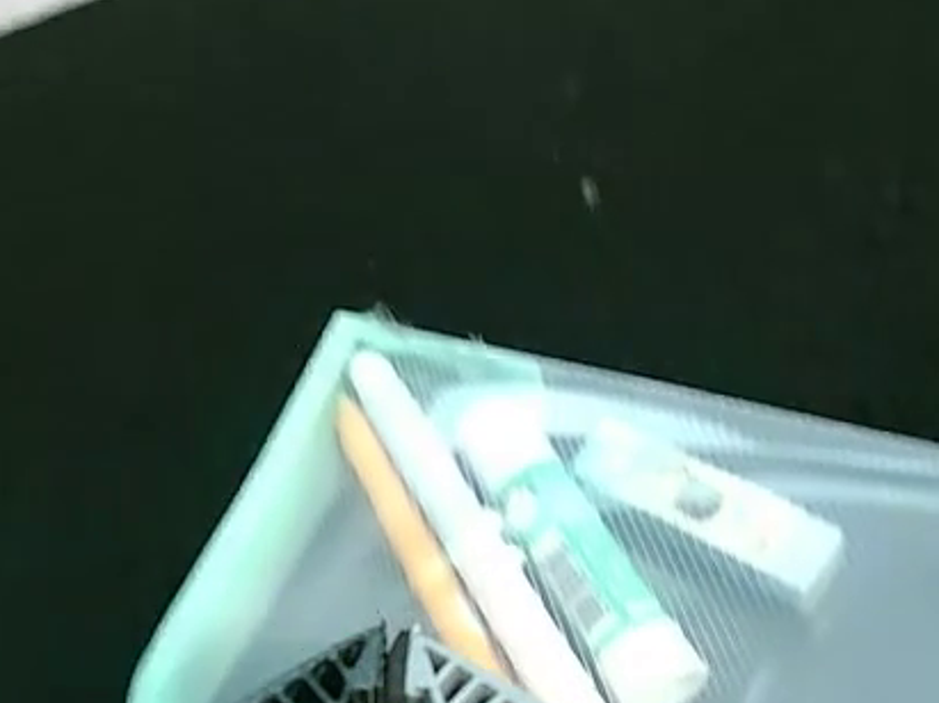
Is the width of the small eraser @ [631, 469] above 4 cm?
no
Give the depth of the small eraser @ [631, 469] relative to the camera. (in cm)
The depth is 24.9 cm.
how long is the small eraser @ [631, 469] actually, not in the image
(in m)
I make the small eraser @ [631, 469] about 0.065 m.
